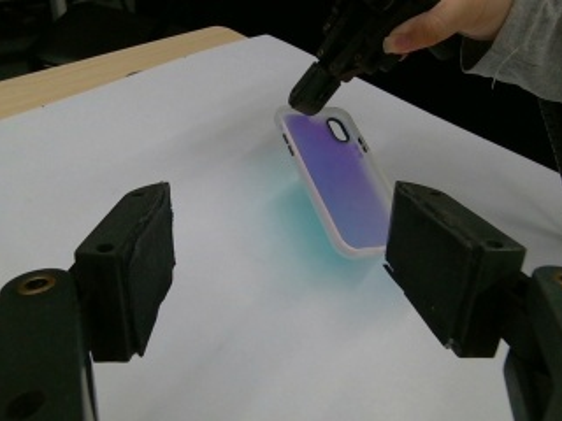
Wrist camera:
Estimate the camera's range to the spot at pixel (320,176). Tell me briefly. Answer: It's roughly 11.7 inches from the lens.
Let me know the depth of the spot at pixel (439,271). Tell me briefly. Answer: Maybe 3.4 inches.
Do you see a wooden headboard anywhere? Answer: No
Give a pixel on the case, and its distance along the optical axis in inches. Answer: (343,183), 12.1 inches
